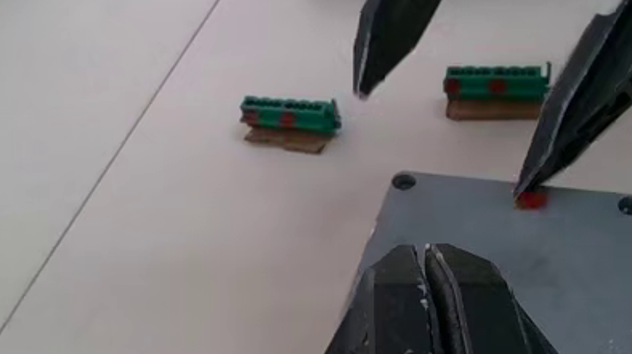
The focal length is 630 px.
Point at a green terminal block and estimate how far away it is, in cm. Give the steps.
Position in the image: (318, 117)
Endpoints: (242, 114), (338, 118)
Apparent size = sqrt((338 - 242)**2 + (118 - 114)**2) = 96 px
Real size ~ 4.5 cm
Distance = focal length * real size / apparent size = 630 * 4.5 / 96 = 29.5 cm
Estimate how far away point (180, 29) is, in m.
0.366
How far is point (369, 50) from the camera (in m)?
0.224
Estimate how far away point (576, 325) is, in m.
0.149
